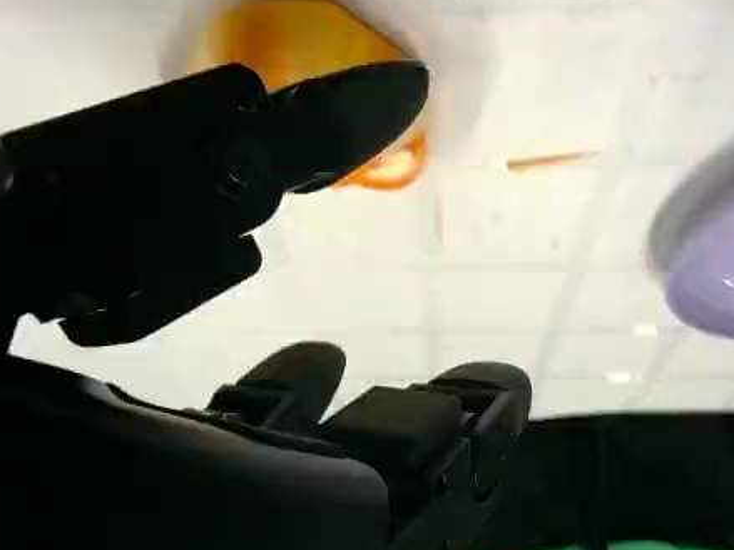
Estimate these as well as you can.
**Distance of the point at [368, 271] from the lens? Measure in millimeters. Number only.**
398

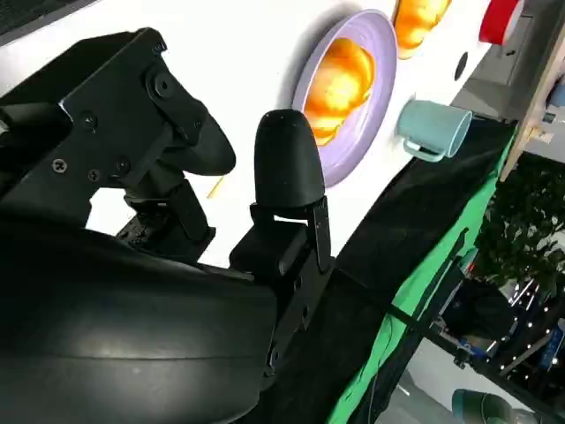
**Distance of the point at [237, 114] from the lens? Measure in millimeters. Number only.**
288

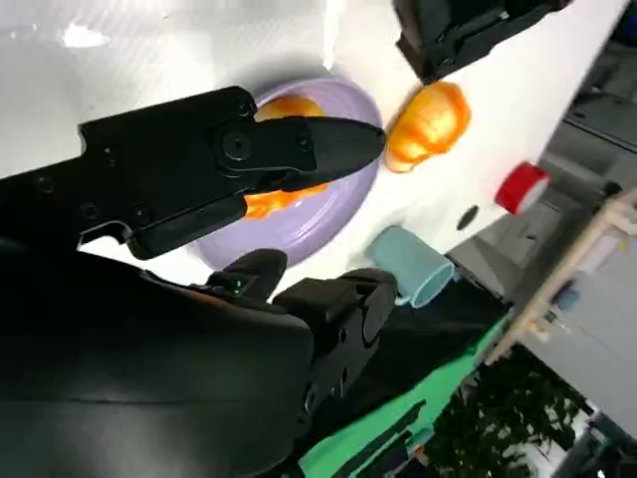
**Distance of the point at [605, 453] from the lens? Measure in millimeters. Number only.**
4225

